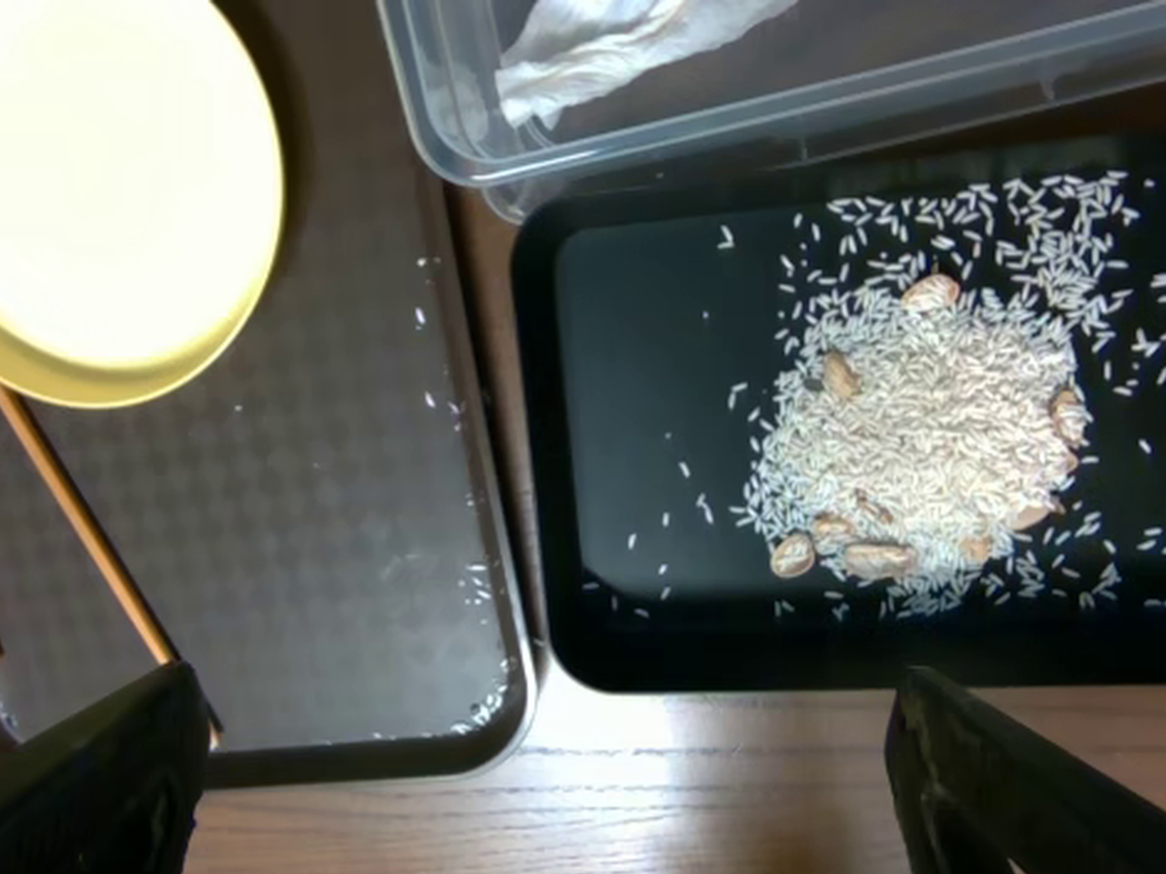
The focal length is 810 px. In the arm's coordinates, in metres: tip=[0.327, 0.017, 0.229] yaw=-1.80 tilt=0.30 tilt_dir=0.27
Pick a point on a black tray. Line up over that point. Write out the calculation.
Black tray: at (625, 387)
Spot straight below the gripper: (626, 433)
Offset right in the picture ≈ -0.001 m
Offset up in the picture ≈ 0.019 m
Picture right, in the arm's axes = (cos(yaw), sin(yaw)) = (cos(-1.80), sin(-1.80)) = (-0.227, -0.974)
Picture up, in the arm's axes = (-sin(yaw), cos(yaw)) = (0.974, -0.227)
Move = offset right × picture right + offset up × picture up = -0.001 × (-0.227, -0.974) + 0.019 × (0.974, -0.227) = (0.019, -0.003) m
Goal = tip + move = (0.327, 0.017) + (0.019, -0.003) = (0.346, 0.014) m
Length of the move = √(0.019² + (-0.003)²) = 0.019 m
Lined up already (within 0.02 m)? 0.019 < 0.02, so yes
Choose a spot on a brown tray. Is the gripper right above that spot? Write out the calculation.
Brown tray: at (288, 491)
Spot straight below the gripper: (626, 433)
Offset right in the picture ≈ -0.149 m
Offset up in the picture ≈ -0.031 m
Picture right, in the arm's axes = (cos(yaw), sin(yaw)) = (cos(-1.80), sin(-1.80)) = (-0.227, -0.974)
Picture up, in the arm's axes = (-sin(yaw), cos(yaw)) = (0.974, -0.227)
Move = offset right × picture right + offset up × picture up = -0.149 × (-0.227, -0.974) + (-0.031) × (0.974, -0.227) = (0.004, 0.152) m
Goal = tip + move = (0.327, 0.017) + (0.004, 0.152) = (0.331, 0.169) m
Length of the move = √(0.004² + 0.152²) = 0.152 m
Lined up (within 0.02 m)? 0.152 ≥ 0.02, so no
